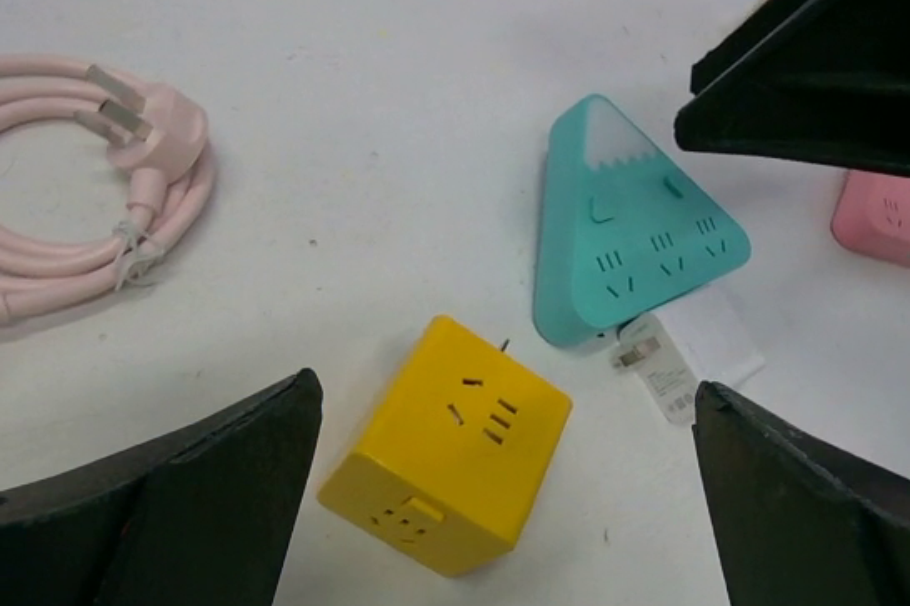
(1) In standard pixel coordinates, does the yellow cube at x=442, y=473 have a smaller x-coordinate than the teal triangular socket block at x=635, y=235?
Solution: Yes.
(2) If the photo is rotated 180 degrees, on which side of the yellow cube at x=442, y=473 does the teal triangular socket block at x=635, y=235 appear, left or right?
Solution: Left.
(3) Suppose scene points in front of the lens get negative z values. Which object's z is the minimum of the two, the yellow cube at x=442, y=473 or the teal triangular socket block at x=635, y=235?
Solution: The teal triangular socket block.
(4) Treating the image as a 2D array with row 0 at the bottom, is the teal triangular socket block at x=635, y=235 in a lower-numbered row than the yellow cube at x=442, y=473?
Solution: No.
